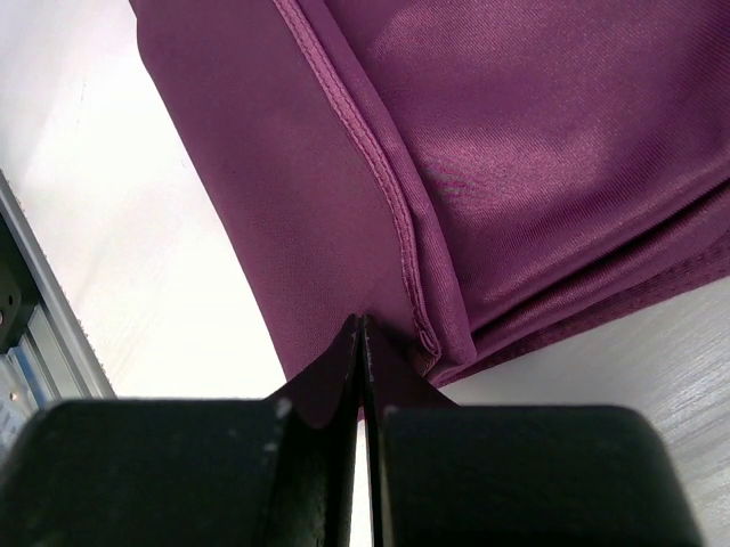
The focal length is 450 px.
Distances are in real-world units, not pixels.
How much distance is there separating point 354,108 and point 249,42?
58 millimetres

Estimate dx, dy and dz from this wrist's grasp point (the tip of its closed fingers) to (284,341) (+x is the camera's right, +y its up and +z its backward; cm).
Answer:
(-2.8, -0.8, -1.9)

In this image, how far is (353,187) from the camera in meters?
0.146

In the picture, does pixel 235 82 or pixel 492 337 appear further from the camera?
pixel 235 82

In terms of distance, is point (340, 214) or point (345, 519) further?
point (340, 214)

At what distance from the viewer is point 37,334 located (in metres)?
0.287

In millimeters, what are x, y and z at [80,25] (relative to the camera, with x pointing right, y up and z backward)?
(-157, 136, -243)

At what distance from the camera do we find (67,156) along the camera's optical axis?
25.7cm

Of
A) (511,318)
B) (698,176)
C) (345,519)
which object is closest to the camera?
(345,519)

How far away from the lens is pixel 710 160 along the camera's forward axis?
0.101m

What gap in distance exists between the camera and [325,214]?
0.153 m

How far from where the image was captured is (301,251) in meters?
0.160

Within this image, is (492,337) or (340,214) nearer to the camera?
(492,337)

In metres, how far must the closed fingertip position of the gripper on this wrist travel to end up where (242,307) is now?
0.064

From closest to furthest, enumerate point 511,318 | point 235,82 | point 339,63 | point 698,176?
point 698,176 → point 511,318 → point 339,63 → point 235,82

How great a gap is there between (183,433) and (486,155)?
11.4cm

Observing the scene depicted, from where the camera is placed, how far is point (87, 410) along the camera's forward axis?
33 mm

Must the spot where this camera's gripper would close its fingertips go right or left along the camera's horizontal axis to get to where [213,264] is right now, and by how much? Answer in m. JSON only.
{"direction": "left", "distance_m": 0.065}

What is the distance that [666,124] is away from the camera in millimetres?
105

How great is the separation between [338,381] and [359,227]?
2.58 inches

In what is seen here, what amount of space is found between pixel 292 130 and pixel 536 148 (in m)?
0.084

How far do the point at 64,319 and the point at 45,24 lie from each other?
0.176 metres

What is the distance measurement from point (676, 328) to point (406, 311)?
0.227 feet

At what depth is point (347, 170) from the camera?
14.7 centimetres

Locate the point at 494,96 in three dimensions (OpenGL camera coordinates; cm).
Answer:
(3.6, 5.0, -12.5)

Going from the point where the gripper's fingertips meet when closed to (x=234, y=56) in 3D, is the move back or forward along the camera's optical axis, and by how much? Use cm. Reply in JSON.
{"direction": "forward", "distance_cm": 2.0}

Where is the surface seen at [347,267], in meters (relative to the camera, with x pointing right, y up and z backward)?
(-0.006, 0.002, -0.149)
